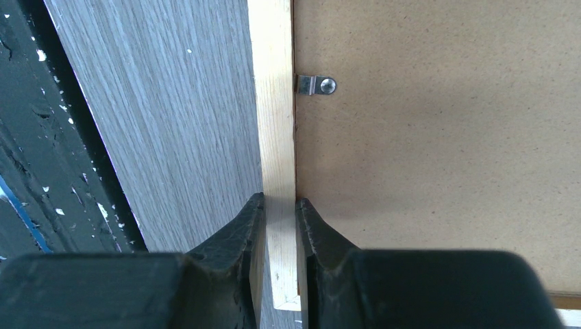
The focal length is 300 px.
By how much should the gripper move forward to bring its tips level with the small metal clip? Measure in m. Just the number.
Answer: 0.021
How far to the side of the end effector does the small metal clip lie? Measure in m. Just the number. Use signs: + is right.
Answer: 0.016
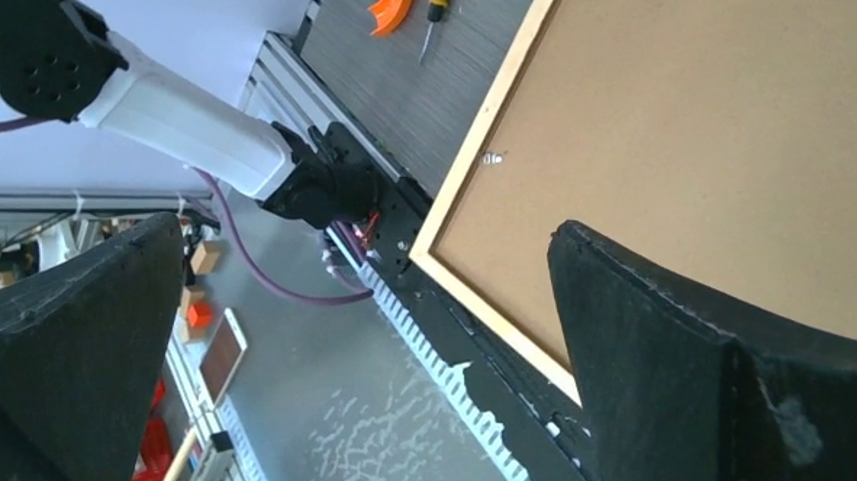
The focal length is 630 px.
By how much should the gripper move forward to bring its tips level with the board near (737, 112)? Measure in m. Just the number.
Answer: 0.196
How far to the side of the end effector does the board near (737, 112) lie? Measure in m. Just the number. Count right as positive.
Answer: 0.236
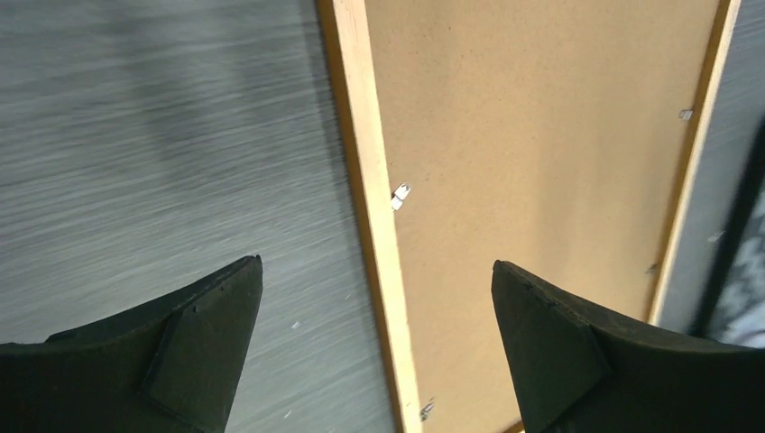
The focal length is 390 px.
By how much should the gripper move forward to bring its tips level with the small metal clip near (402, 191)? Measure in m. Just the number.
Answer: 0.082
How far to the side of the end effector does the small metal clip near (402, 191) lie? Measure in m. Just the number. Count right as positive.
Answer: 0.015
